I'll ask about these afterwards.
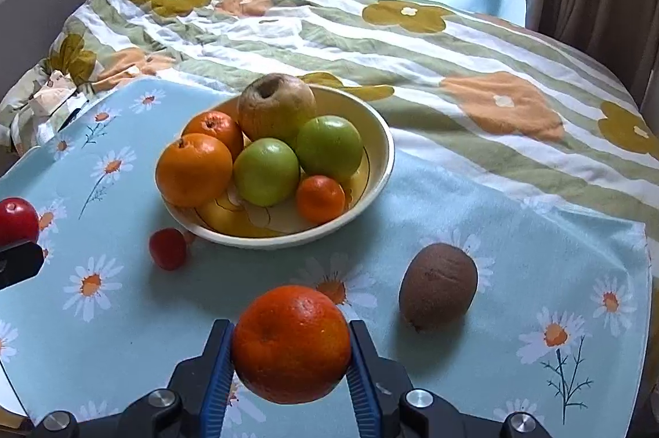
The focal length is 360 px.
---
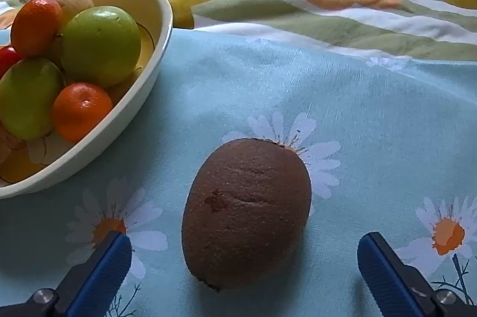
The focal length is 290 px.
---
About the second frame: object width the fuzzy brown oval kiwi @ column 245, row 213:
47 mm
